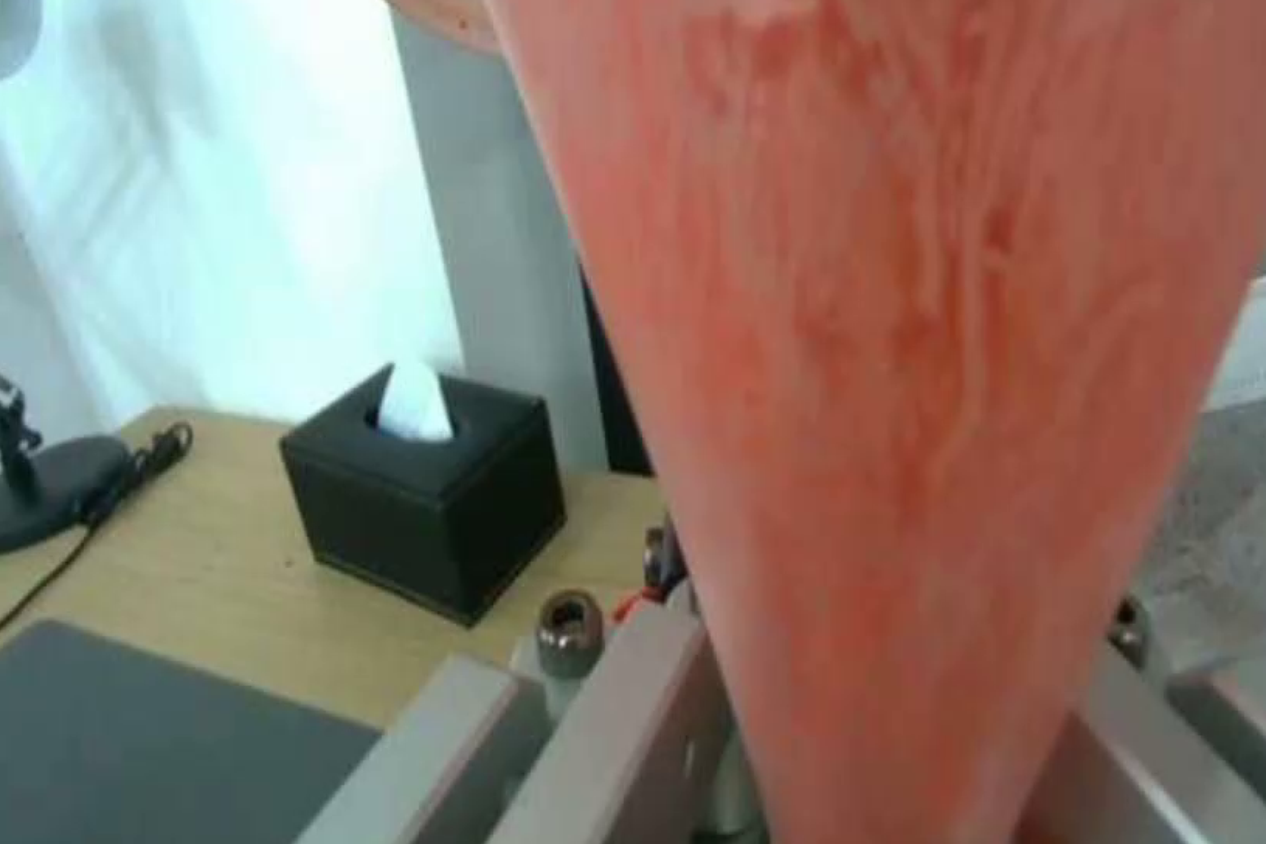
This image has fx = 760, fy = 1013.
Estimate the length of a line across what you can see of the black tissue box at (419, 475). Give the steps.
True span ≈ 22.6 cm
Edge pixels: (300, 425), (554, 533)
Span in the image = √((554 - 300)² + (533 - 425)²) = 276 px
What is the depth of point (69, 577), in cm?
70.2
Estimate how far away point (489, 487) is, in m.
0.587
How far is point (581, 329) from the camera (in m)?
0.913
